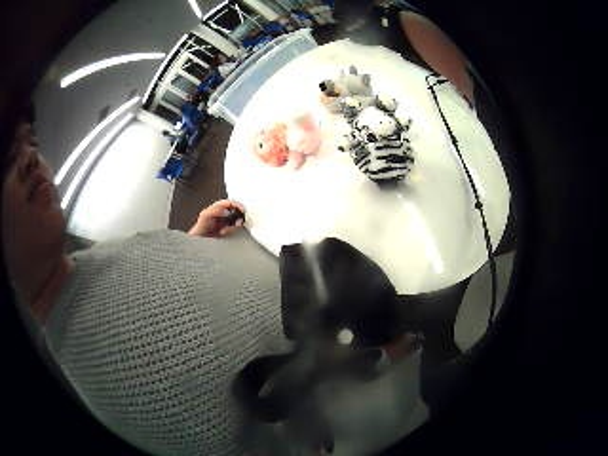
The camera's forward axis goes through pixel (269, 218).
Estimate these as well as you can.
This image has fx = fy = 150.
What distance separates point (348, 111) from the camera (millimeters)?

194 mm

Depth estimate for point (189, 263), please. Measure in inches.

8.2 in

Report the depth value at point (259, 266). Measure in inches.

10.8 in

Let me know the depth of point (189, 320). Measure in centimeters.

12.9 cm

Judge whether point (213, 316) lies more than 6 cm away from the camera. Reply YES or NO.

YES

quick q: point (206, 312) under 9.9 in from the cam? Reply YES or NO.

YES

